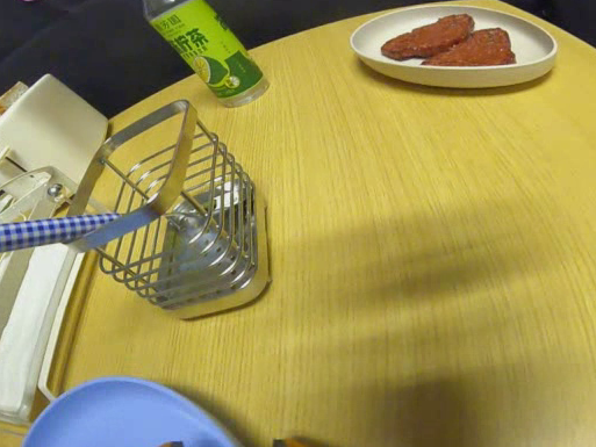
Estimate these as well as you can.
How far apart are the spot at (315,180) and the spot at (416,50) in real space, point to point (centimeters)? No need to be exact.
About 20 cm apart.
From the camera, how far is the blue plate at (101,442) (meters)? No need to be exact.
Roughly 0.16 m from the viewpoint.
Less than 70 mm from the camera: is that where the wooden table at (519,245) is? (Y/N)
N
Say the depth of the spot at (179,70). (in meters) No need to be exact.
I'd say 0.60 m.
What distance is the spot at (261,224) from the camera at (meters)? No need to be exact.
It's 0.24 m away.
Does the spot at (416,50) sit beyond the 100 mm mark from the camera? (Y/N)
Y
